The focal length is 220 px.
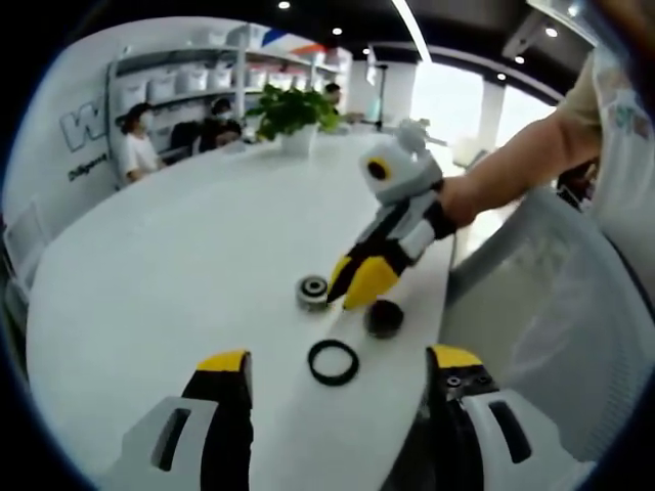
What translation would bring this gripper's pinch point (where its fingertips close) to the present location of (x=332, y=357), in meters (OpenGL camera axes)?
(-0.006, -0.043, -0.075)

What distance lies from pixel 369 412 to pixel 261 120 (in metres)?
0.911

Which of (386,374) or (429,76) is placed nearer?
(386,374)

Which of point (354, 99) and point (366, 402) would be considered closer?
point (366, 402)

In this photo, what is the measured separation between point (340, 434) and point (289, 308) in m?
0.145

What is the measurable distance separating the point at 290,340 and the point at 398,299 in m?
0.136

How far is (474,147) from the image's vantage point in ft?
11.881

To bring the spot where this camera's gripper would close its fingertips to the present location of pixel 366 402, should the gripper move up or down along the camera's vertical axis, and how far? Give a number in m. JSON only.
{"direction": "down", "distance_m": 0.074}

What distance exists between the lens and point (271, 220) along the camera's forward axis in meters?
0.385

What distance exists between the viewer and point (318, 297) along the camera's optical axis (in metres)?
0.227

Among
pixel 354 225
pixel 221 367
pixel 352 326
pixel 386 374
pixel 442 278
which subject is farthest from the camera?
pixel 354 225

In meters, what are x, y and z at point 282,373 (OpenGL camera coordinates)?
(-0.047, -0.113, -0.173)

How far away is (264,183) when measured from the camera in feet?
1.764

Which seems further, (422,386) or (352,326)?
(352,326)

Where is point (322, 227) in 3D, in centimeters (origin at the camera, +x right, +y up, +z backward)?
(-1.9, 4.1, -37.2)

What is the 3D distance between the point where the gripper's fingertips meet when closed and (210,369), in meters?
0.072

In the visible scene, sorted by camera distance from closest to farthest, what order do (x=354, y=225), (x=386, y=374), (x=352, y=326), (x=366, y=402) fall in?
(x=366, y=402), (x=386, y=374), (x=352, y=326), (x=354, y=225)

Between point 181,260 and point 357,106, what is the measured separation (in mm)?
5057

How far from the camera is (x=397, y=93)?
12.365 ft

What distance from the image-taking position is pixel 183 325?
19.6cm

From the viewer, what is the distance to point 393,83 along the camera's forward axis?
3.696 m

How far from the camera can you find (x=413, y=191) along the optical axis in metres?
0.202

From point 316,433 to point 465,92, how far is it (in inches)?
214.18

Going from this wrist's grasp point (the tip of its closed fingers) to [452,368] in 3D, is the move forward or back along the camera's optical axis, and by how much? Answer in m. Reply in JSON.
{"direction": "back", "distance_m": 0.038}

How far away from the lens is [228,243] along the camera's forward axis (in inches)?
12.68

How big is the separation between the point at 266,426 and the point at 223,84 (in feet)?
8.461

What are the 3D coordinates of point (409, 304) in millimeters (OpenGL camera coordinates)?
(92, -64, -247)
